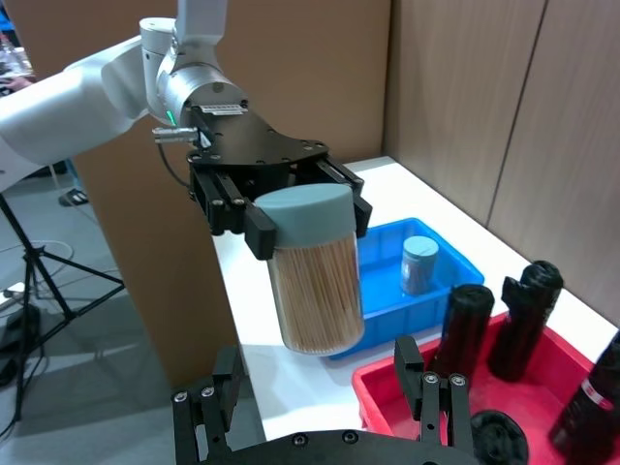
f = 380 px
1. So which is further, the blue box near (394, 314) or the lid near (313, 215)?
The blue box.
